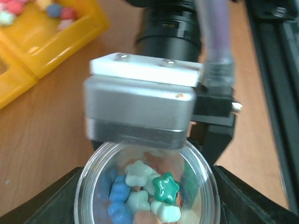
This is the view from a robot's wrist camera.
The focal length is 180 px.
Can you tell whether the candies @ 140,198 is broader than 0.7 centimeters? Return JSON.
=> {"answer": true}
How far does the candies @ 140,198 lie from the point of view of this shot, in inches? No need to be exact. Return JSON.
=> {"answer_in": 6}
